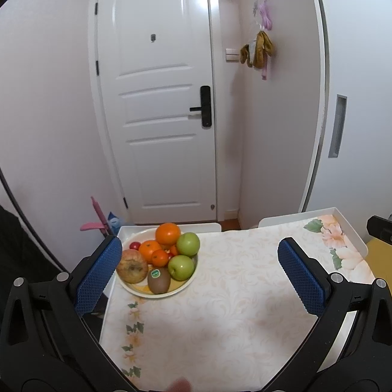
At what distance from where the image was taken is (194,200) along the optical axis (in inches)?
58.02

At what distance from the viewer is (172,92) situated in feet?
3.314

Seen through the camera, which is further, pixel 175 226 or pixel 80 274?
pixel 175 226

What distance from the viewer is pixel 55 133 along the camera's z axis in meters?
0.661

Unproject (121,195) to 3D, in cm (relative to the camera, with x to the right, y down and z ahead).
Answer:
(-60.2, 0.1, 140.9)

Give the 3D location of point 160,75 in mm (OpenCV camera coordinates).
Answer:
(-222, -732, 942)

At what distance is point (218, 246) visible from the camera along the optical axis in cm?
44.5

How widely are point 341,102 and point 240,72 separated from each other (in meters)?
0.787

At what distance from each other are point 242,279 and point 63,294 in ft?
1.213

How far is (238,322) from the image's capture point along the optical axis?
0.920 feet

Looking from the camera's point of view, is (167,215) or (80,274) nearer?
(80,274)

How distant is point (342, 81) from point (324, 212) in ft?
1.297

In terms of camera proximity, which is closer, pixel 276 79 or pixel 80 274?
pixel 80 274

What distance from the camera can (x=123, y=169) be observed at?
128.9 cm

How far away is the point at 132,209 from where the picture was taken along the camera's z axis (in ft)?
4.930

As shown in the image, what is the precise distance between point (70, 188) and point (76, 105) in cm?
46.8

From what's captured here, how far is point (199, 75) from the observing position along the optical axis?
0.952 metres

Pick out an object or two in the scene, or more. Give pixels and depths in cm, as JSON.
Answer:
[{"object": "orange", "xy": [167, 234], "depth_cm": 40.8}, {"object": "kiwi", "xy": [159, 279], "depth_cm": 32.9}, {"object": "brownish apple", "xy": [132, 266], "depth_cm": 33.4}]
